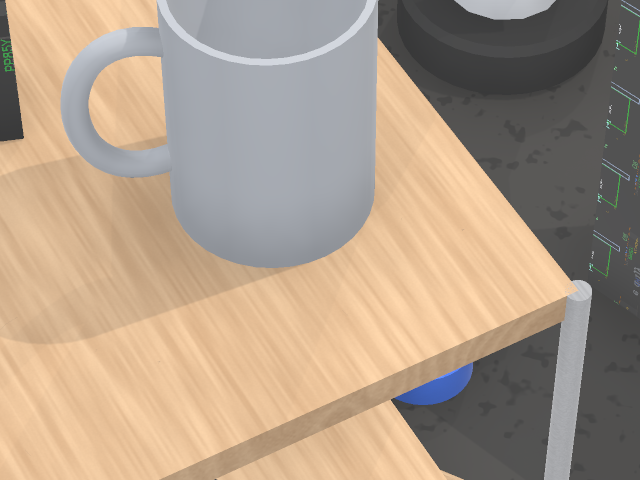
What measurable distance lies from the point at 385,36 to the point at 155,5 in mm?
331

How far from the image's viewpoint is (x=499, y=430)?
3.826 feet

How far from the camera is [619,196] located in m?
1.159

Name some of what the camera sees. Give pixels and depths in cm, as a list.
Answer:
- mug [251, 121]: 86.6 cm

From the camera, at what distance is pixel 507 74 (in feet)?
4.210

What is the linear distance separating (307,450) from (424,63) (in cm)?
25.3

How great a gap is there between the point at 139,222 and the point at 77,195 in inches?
1.07

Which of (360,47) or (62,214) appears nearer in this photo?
(360,47)

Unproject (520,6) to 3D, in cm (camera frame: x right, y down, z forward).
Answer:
(10.0, -11.7, 127.9)

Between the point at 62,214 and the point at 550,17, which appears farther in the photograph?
the point at 550,17

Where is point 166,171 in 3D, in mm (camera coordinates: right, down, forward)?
(-56, -25, 924)

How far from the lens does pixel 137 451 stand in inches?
34.42

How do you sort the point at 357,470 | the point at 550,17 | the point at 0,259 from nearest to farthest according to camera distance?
the point at 0,259 → the point at 357,470 → the point at 550,17

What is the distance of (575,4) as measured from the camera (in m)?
1.292

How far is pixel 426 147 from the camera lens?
0.963 metres

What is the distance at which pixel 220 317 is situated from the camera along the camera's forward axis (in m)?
0.911

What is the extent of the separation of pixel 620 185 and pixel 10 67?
0.333m

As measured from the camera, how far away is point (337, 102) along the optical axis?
871mm
